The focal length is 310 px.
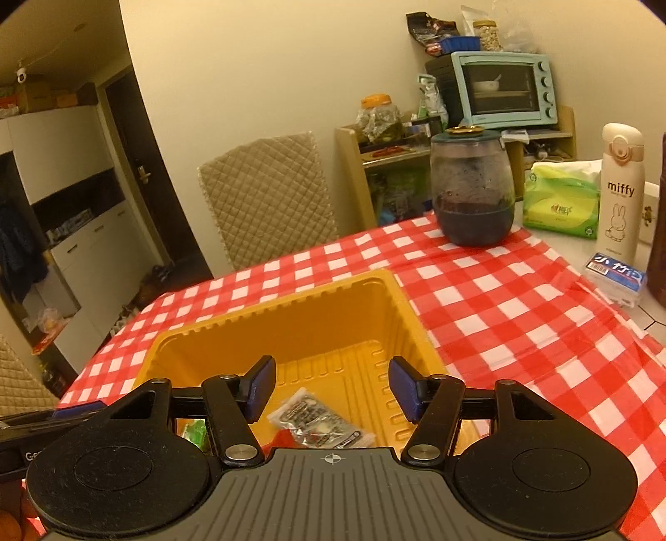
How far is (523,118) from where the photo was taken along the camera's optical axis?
87.6cm

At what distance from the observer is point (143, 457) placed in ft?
0.16

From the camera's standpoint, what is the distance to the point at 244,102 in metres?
1.06

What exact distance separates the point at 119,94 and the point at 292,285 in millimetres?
3202

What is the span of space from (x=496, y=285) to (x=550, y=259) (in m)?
0.10

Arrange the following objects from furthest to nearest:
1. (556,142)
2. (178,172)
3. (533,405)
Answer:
(178,172)
(556,142)
(533,405)

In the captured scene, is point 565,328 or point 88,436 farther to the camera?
point 565,328

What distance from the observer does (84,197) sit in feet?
6.57

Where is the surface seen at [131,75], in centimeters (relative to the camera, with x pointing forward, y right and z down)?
(198.6, -193.5, -204.4)

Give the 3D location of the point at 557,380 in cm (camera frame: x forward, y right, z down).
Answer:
(20.6, 19.2, 8.0)

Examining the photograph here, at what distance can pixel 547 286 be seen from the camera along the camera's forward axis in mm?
301

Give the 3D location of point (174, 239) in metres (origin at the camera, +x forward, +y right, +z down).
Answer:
(2.915, -1.646, -0.503)

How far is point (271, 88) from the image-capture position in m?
1.04

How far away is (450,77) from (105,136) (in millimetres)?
2994

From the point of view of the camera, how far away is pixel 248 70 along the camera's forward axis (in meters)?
0.99

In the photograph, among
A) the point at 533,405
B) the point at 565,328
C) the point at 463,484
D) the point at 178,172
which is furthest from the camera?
the point at 178,172

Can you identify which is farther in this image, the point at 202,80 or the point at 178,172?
the point at 178,172

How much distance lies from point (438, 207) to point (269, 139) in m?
0.76

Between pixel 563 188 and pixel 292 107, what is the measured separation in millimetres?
1053

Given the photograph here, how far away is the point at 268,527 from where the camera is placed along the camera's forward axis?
37 mm

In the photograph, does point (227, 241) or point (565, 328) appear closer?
point (565, 328)

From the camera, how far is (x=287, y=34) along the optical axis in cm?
93.3

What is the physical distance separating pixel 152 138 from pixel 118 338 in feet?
9.12
